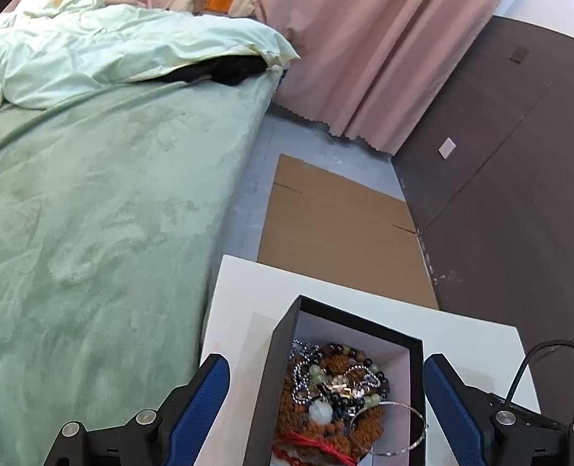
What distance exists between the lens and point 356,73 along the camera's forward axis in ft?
4.111

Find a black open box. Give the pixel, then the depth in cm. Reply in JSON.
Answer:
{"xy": [344, 403], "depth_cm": 16.1}

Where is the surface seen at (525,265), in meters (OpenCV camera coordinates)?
(0.672, 0.066, 0.627)

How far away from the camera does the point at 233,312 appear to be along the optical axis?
0.217 m

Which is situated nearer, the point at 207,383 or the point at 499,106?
the point at 207,383

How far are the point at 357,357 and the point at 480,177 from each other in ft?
3.331

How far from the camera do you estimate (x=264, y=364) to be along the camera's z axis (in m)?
0.196

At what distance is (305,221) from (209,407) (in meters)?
0.925

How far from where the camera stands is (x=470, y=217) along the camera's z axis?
0.914 m

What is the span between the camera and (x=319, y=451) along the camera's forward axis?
0.130 m

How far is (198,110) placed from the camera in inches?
16.88

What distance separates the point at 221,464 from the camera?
0.136m

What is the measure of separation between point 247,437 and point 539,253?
2.790 ft

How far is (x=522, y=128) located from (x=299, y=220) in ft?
2.882

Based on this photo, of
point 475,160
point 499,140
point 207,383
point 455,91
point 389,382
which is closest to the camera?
point 207,383

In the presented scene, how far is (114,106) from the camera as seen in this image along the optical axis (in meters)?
0.363

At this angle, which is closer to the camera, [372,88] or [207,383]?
[207,383]

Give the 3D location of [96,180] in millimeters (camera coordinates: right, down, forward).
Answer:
(-202, -62, 261)
